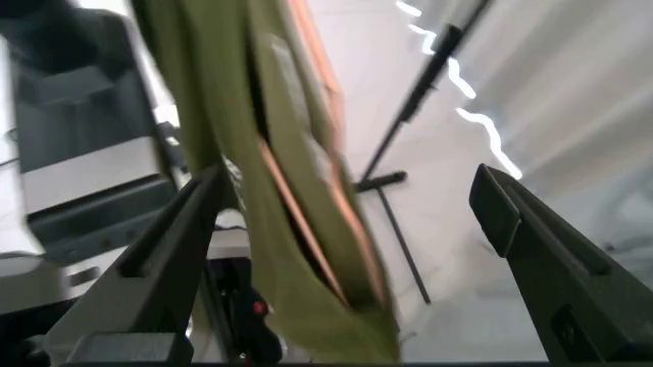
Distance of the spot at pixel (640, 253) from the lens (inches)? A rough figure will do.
Roughly 15 in from the viewpoint.

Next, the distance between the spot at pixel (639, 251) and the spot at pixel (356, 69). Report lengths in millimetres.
Estimated: 1311 mm.

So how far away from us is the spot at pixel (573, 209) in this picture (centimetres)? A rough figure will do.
The depth is 55 cm.

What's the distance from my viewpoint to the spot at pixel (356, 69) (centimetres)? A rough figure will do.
About 152 cm.

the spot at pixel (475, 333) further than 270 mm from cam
Yep.

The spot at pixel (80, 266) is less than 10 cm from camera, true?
Nope.

